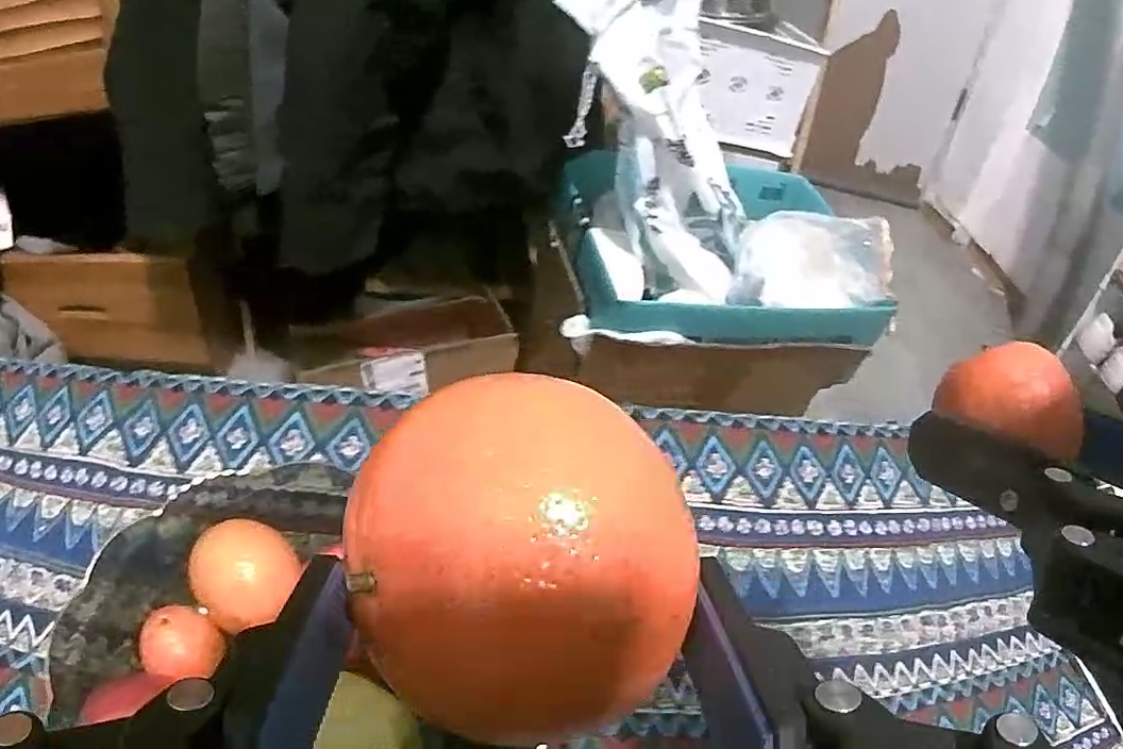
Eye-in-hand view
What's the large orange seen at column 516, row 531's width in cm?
5.5 cm

